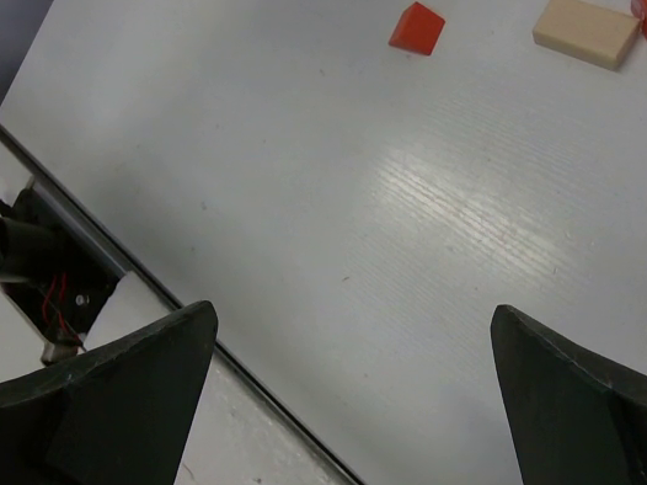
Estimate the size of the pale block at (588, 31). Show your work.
Physical size ≈ 6.0 cm
Endpoints: (541, 16), (631, 46)
Size in the image = sqrt((631 - 541)^2 + (46 - 16)^2) = 95 px
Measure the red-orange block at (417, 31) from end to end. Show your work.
Physical size ≈ 3.4 cm
Endpoints: (408, 49), (429, 9)
Size in the image = sqrt((429 - 408)^2 + (49 - 9)^2) = 45 px
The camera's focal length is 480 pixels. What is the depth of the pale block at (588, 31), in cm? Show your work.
Distance = focal length * physical size / size in the image = 480 * 6.0 / 95 = 30.3 cm
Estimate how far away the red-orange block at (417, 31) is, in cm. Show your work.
Distance = focal length * physical size / size in the image = 480 * 3.4 / 45 = 36.3 cm
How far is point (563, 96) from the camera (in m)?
0.318
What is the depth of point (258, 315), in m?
0.395
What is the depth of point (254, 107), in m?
0.431
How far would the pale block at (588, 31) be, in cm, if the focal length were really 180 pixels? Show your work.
Distance = focal length * physical size / size in the image = 180 * 6.0 / 95 = 11.4 cm
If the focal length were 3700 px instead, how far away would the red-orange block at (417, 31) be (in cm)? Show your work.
Distance = focal length * physical size / size in the image = 3700 * 3.4 / 45 = 279.6 cm
